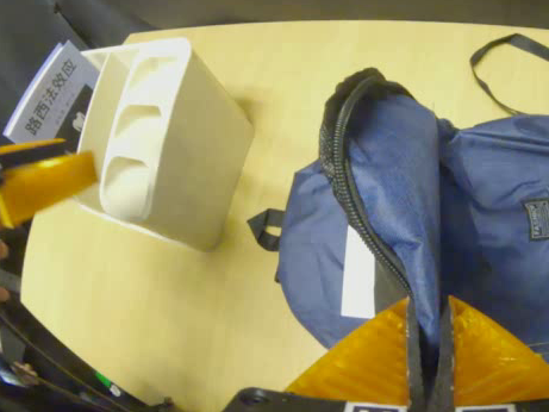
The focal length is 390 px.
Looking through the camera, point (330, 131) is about 15 cm away.
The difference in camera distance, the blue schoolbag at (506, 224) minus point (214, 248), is -20 cm.
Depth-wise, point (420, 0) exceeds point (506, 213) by 14 cm.
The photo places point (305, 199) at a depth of 46 cm.
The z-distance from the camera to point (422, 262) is 13 cm.
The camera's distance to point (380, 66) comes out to 55 cm.
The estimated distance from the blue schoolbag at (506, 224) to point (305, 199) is 23 cm.
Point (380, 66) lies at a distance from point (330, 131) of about 47 cm.
